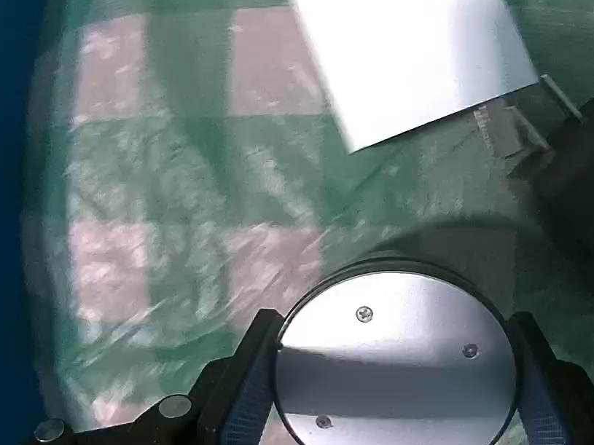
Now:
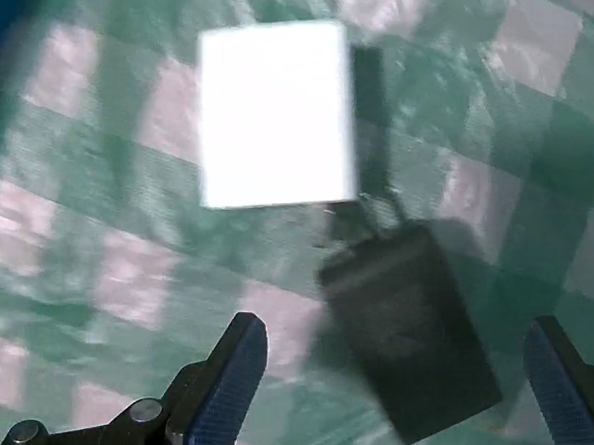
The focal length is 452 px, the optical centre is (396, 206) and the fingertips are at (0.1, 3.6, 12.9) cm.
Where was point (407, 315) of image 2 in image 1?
out of view
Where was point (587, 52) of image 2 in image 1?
out of view
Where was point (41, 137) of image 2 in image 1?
[109, 155]
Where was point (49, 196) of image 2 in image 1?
[140, 218]
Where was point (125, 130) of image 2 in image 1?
[211, 107]
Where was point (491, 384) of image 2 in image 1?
out of view
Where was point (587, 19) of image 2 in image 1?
out of view
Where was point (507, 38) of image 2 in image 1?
out of view
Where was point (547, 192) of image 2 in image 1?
out of view
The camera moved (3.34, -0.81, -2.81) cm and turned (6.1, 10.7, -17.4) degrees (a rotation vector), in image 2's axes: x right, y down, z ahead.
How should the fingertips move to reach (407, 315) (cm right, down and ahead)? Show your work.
Same point in image 1: out of view, so can't triangulate
Estimated depth ≈ 12.8 cm
Right of the camera = (x - centre x) * depth / focal length = (407 - 396) * 12.8 / 452 = 0.3 cm
Down from the camera = (y - centre y) * depth / focal length = (315 - 206) * 12.8 / 452 = 3.1 cm
Offset = (right, down, depth) - fingertips = (0.3, 3.1, 12.8) - (0.1, 3.6, 12.9) = (0.2, -0.5, -0.1) cm
Would closing now pinch that exact spot? yes
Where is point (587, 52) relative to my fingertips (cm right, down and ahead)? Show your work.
Same point in image 1: out of view, so can't triangulate
Estimated depth ≈ 15.7 cm
Right of the camera ≈ 7.4 cm
Down from the camera ≈ -6.0 cm
Offset = (right, down, depth) - fingertips = (7.4, -6.0, 15.7) - (0.1, 3.6, 12.9) = (7.3, -9.6, 2.8) cm
Would closing now pinch that exact spot? no
